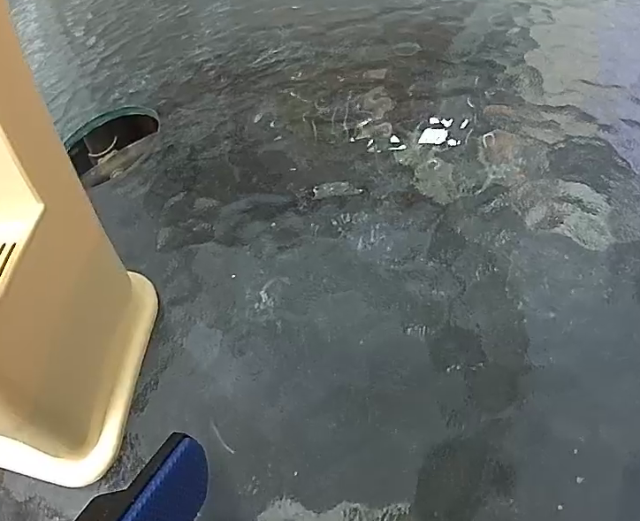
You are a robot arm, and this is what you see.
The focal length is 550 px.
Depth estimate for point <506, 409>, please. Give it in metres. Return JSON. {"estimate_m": 0.119}
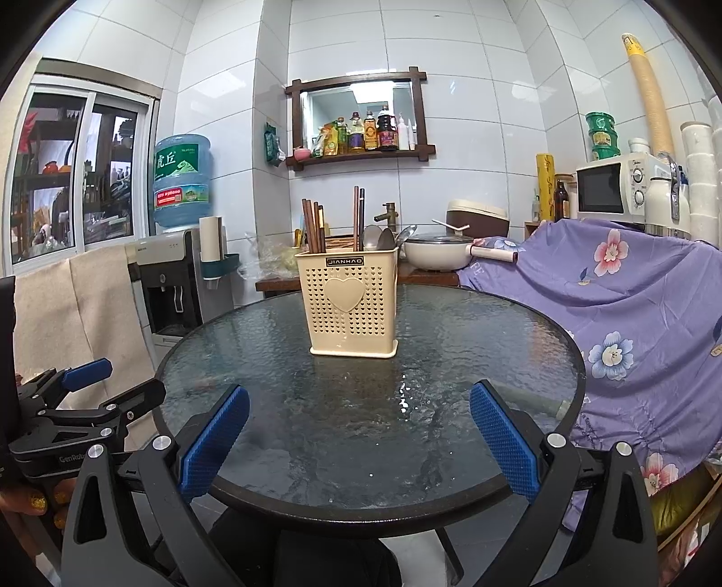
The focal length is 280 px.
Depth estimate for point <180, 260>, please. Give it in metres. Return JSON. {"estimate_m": 0.842}
